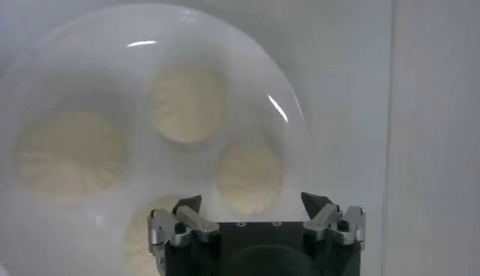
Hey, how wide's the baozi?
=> Probably around 77 mm.
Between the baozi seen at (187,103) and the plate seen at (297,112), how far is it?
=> Around 131 mm, point to point.
